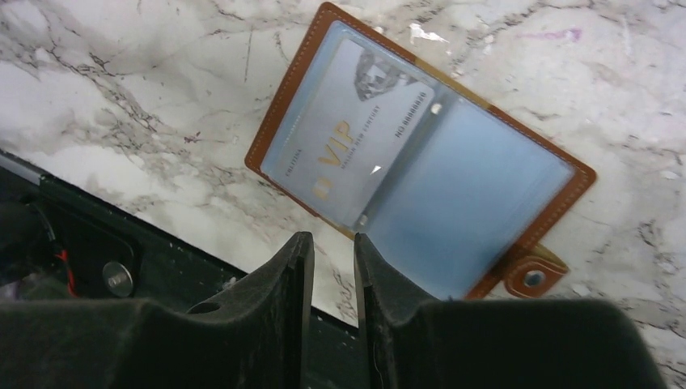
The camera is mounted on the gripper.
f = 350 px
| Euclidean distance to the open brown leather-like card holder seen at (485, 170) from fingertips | 8.2 centimetres. |
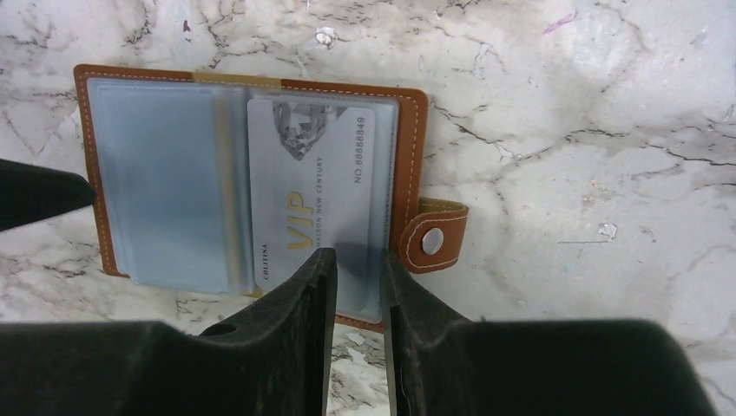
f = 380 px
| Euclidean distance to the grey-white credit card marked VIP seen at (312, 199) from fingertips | 2.9 centimetres. |
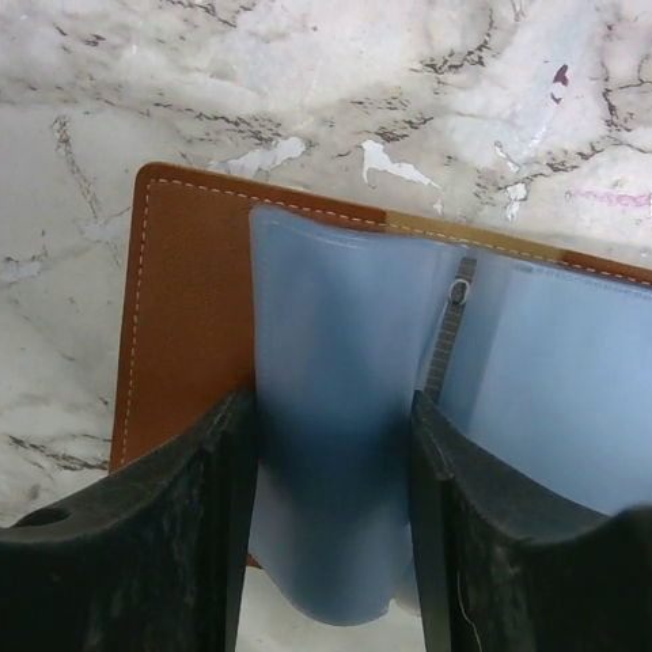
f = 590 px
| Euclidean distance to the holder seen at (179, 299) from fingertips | 4.6 centimetres. |
